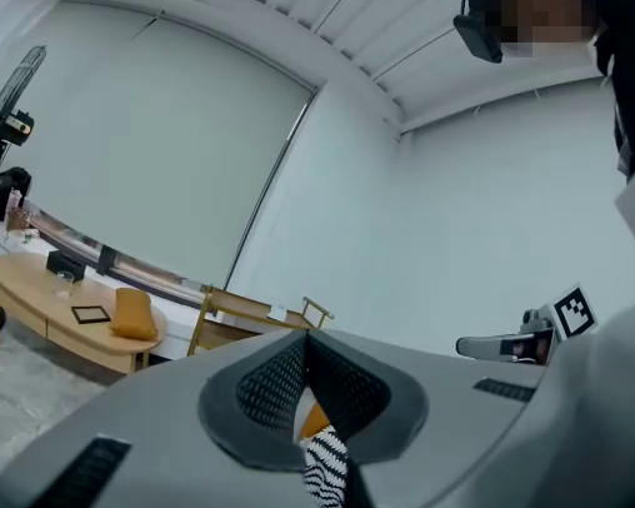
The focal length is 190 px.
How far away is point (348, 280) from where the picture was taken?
1595mm

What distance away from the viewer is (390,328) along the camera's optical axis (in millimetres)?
1353

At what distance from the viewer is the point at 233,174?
3.881 ft

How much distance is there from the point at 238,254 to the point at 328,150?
1.050 metres

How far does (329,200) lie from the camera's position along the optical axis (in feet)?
4.623

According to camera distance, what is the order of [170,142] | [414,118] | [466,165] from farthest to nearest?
[414,118]
[466,165]
[170,142]

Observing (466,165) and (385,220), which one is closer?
(466,165)

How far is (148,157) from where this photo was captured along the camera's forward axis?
2.832 feet

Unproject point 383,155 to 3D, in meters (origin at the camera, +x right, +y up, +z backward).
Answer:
(0.655, 0.951, -1.658)

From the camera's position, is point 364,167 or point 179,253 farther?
point 364,167

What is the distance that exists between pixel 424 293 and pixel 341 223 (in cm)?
80.7

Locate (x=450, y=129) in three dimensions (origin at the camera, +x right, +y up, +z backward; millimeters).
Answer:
(1239, 1104, -1318)

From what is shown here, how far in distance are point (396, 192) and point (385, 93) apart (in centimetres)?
103.8

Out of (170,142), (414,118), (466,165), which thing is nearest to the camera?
(170,142)

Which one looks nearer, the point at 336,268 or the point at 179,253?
the point at 179,253

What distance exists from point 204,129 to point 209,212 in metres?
0.597

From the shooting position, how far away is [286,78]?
1.232 metres

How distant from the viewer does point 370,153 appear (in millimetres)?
1570

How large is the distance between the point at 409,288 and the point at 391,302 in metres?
0.178

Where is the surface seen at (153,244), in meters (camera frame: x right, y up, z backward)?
(-1.064, 0.041, -0.979)

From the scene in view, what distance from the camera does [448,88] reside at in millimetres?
1135

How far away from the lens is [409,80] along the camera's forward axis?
123.7 centimetres

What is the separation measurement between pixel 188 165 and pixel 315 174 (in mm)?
905
